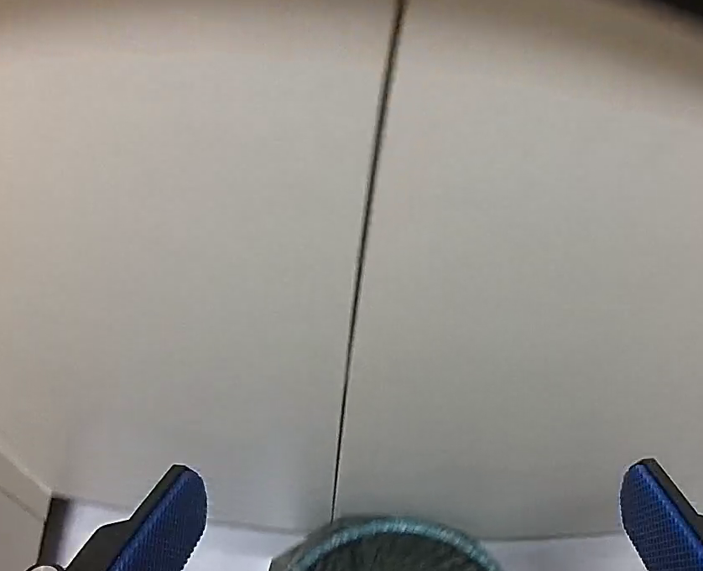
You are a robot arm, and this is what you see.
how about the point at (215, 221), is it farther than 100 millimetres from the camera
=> yes
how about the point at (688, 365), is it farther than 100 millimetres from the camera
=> yes
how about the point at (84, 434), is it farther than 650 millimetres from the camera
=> no
